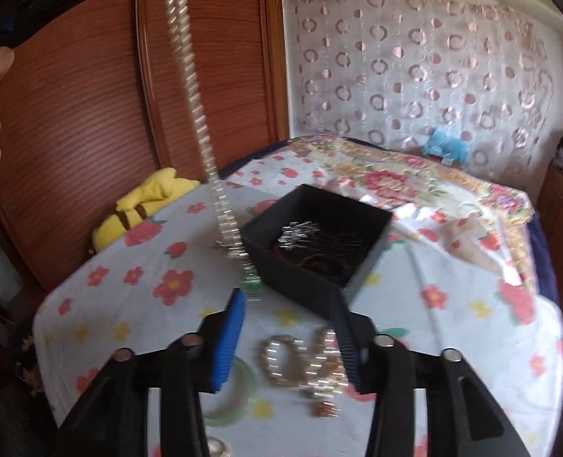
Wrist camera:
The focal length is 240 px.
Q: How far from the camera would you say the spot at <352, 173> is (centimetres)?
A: Close to 106 centimetres.
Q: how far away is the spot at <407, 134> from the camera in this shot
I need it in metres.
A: It's 1.66 metres away.
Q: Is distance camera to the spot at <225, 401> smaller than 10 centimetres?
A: no
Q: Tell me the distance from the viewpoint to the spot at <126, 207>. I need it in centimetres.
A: Roughly 55 centimetres.
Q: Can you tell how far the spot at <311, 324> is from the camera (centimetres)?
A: The spot at <311, 324> sits about 21 centimetres away.
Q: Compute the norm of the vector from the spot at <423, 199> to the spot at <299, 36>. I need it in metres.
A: It's about 1.87 metres.
